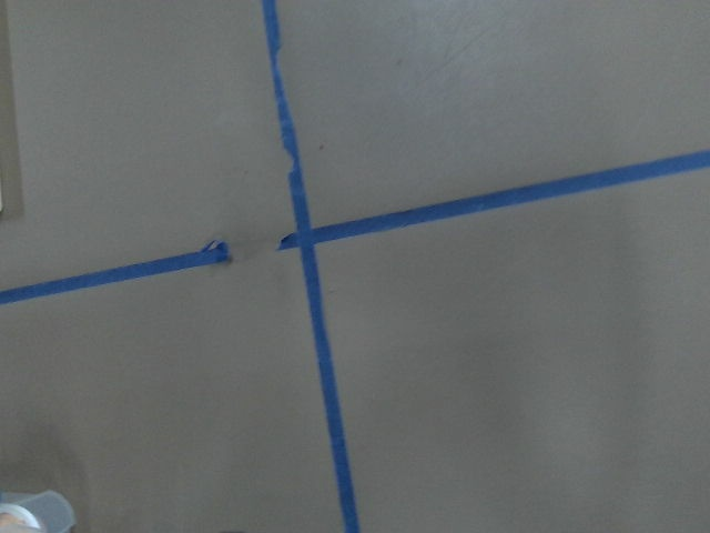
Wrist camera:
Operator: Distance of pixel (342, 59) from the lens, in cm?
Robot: 34
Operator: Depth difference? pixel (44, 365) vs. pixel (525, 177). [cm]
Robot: 6
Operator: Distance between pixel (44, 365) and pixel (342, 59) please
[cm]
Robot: 30
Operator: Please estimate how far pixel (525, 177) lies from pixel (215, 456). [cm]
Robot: 27
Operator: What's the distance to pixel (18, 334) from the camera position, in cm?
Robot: 38
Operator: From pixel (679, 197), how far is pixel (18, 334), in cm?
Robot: 45
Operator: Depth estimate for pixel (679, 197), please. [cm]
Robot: 30
